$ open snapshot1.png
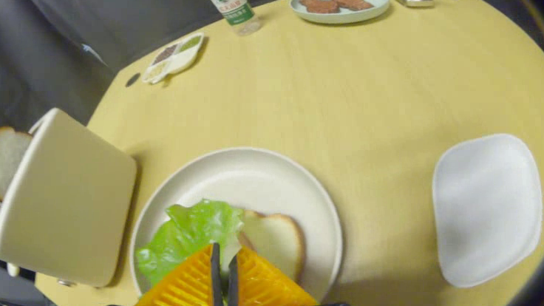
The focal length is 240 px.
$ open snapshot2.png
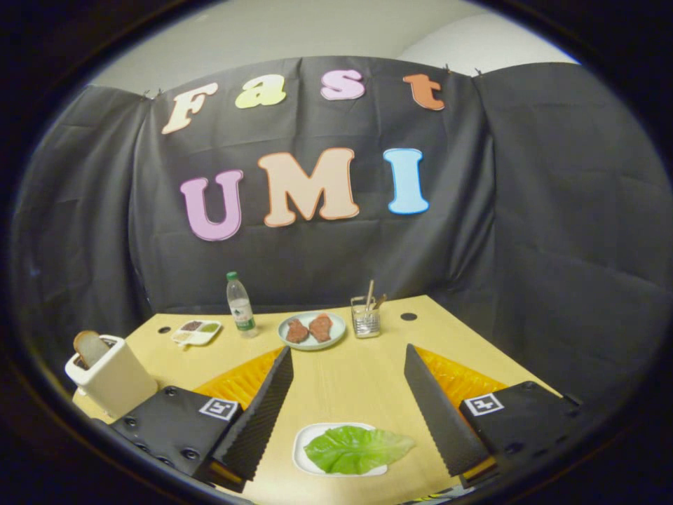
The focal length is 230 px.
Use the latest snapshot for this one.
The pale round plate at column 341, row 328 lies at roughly 67 centimeters from the camera.
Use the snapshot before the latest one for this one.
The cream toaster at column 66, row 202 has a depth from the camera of 19 centimeters.
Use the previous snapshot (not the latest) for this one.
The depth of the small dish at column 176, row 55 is 50 centimeters.
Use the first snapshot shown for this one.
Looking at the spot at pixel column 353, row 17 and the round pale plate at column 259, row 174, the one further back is the spot at pixel column 353, row 17.
